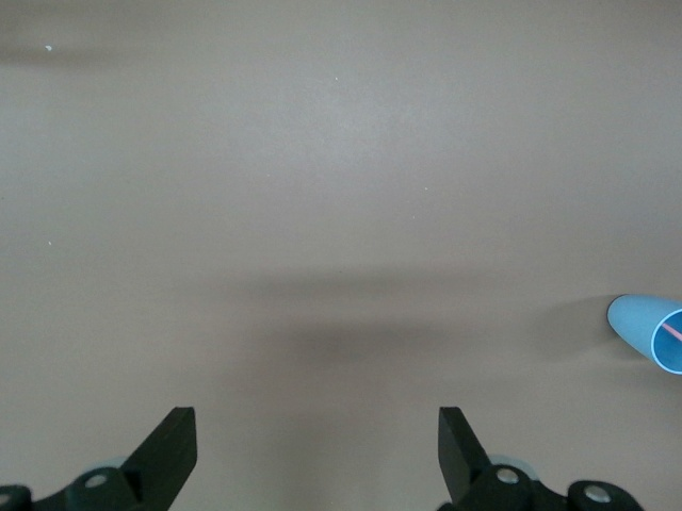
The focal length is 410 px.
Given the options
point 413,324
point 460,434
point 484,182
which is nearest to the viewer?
point 460,434

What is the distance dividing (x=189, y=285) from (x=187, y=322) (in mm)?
52

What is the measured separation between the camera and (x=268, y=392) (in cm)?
58.2

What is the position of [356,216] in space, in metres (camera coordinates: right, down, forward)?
(0.016, -0.056, 0.531)

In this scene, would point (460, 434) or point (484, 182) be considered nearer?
point (460, 434)

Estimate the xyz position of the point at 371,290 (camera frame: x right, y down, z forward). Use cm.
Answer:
(3.6, 4.0, 55.0)

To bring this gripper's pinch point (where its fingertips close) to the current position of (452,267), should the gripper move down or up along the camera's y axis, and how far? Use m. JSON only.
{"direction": "up", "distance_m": 0.052}

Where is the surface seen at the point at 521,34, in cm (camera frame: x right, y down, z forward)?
(21.0, -26.7, 48.4)

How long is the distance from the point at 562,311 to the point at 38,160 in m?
0.712

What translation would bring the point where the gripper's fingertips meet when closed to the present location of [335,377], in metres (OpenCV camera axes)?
(-0.002, 0.101, 0.411)

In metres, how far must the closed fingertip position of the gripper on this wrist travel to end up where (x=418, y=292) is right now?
0.400

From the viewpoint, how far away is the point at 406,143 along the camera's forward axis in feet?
1.678

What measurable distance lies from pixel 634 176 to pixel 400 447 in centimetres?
47.9

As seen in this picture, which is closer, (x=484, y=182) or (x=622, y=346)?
(x=484, y=182)

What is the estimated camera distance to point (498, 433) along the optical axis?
1.923 feet

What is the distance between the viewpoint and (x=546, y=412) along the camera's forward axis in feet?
1.901

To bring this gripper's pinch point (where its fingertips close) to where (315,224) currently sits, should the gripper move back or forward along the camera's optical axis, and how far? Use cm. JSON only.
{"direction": "forward", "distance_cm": 36.9}

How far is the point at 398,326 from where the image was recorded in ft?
1.834

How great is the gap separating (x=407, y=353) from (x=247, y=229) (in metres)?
0.273

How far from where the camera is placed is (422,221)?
1.742 feet

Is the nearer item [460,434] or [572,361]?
[460,434]

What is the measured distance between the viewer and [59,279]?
55.5 centimetres

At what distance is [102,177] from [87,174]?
0.019 m

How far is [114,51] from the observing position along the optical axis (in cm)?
49.6

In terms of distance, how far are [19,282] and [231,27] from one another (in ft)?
1.448

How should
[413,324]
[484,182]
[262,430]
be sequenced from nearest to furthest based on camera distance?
[484,182] < [413,324] < [262,430]

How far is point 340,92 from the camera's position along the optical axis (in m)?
0.501
